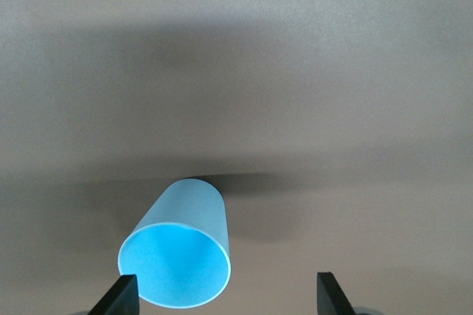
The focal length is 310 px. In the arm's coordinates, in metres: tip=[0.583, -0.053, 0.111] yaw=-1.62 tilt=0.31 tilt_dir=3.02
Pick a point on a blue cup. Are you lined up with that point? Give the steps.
Blue cup: at (198, 270)
Spot straight below the gripper: (238, 178)
Offset right in the image ≈ -0.032 m
Offset up in the image ≈ -0.060 m
Image right, in the arm's axes = (cos(yaw), sin(yaw)) = (cos(-1.62), sin(-1.62)) = (-0.049, -0.999)
Image up, in the arm's axes = (-sin(yaw), cos(yaw)) = (0.999, -0.049)
Move = offset right · image right + offset up · image up = -0.032 · (-0.049, -0.999) + (-0.060) · (0.999, -0.049) = (-0.058, 0.035) m
Target = tip + move = (0.583, -0.053) + (-0.058, 0.035) = (0.525, -0.018) m
Length of the move = √((-0.058)² + 0.035²) = 0.068 m
Lined up (within 0.02 m)? 0.068 ≥ 0.02, so no
